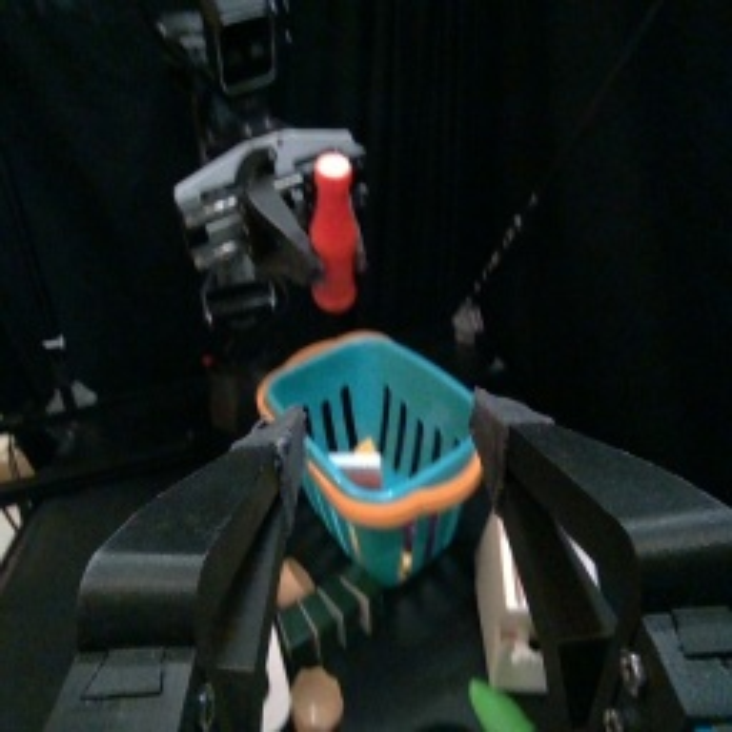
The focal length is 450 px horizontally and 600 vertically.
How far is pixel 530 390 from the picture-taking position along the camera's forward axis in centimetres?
71.3

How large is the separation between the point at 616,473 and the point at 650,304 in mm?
454

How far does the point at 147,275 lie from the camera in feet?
2.35

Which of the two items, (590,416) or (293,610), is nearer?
(293,610)

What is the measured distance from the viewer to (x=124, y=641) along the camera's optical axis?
7.0cm

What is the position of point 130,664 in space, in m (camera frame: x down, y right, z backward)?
(0.035, -0.037, -0.069)

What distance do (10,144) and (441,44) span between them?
625mm

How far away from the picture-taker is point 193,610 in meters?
0.07

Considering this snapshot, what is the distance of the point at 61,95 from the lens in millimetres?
623

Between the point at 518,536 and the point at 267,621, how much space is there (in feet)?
0.21

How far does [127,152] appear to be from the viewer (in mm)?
652

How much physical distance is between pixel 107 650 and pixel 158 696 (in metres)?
0.01

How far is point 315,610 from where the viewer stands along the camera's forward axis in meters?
0.42

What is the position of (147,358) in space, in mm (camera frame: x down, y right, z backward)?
(-7, -378, -763)

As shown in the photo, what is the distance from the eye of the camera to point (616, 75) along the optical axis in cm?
49.6

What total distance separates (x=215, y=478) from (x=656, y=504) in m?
0.09

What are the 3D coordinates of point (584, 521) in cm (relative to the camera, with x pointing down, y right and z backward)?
(2.2, 4.1, -8.4)

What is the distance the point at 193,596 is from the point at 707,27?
537mm

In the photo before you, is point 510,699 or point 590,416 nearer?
point 510,699

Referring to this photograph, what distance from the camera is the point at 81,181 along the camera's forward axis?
0.66 metres

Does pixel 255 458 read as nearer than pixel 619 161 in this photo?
Yes

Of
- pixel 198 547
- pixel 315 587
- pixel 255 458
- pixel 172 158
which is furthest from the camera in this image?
pixel 172 158

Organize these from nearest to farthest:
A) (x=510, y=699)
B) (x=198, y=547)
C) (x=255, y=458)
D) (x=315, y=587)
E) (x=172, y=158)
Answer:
1. (x=198, y=547)
2. (x=255, y=458)
3. (x=510, y=699)
4. (x=315, y=587)
5. (x=172, y=158)
